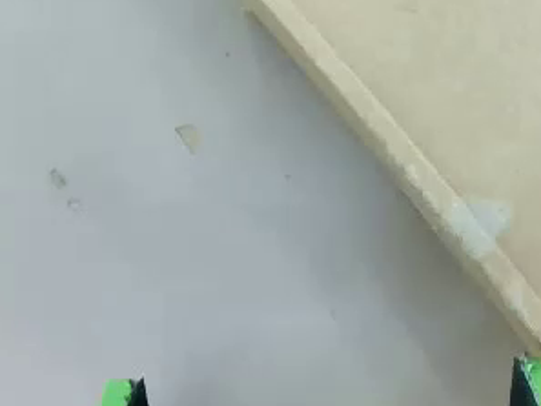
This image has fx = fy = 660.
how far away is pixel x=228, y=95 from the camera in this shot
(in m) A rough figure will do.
It's 0.26 m away.
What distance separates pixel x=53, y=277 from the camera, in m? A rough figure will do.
Roughly 0.26 m from the viewpoint.
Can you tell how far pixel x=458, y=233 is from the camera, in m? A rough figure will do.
Estimated at 0.13 m.
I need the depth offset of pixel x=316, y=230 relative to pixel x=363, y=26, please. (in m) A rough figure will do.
Pixel x=316, y=230 is farther by 0.11 m.
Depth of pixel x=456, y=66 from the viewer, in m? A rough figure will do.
0.13 m.
